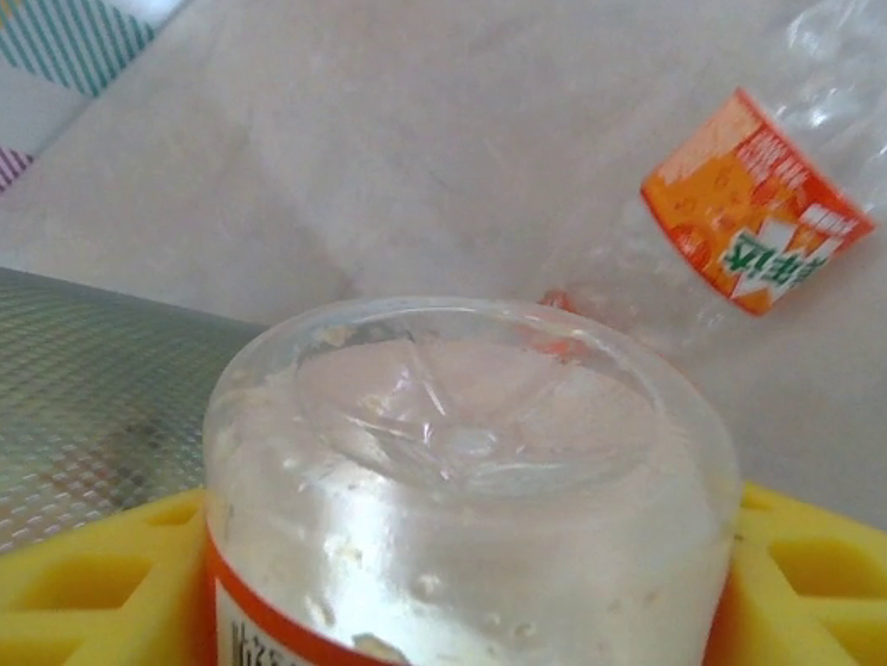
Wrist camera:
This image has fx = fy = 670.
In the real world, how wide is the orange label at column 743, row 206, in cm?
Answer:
About 5cm, judging by the image.
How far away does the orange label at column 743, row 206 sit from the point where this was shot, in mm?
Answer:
It's roughly 183mm from the lens.
